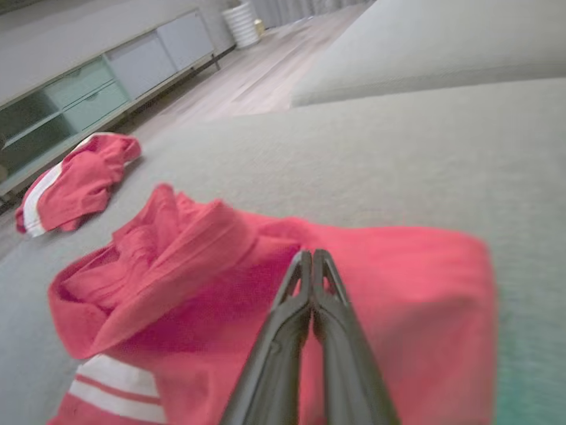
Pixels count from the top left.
Camera-to-spot at pixel (244, 45) range? Round it.
3.3 m

At what distance from the camera does the spot at pixel (125, 103) appear? Round it.
2.2 m

Which of the two, the spot at pixel (382, 51) or the spot at pixel (96, 377), is further from the camera?
the spot at pixel (382, 51)

